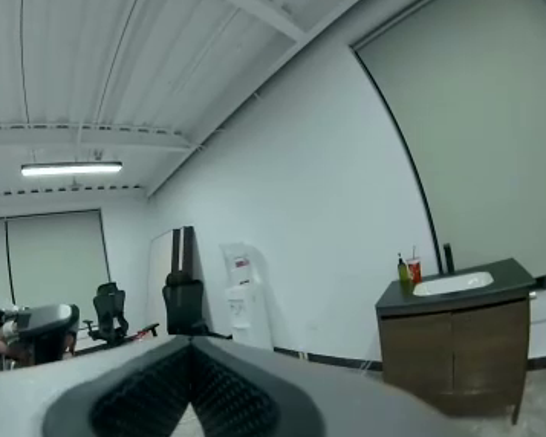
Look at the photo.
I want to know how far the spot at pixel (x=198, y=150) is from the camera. 2.97 m, roughly.
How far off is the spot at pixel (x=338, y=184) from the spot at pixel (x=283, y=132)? Around 0.70 m.
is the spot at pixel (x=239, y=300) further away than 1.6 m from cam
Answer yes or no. yes
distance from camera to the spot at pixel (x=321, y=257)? Maybe 1.97 m.
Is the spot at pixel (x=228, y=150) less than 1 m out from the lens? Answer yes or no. no
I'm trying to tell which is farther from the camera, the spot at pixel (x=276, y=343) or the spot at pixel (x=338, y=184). The spot at pixel (x=276, y=343), I'd say.
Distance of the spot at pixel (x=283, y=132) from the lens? Depth: 2.10 m.
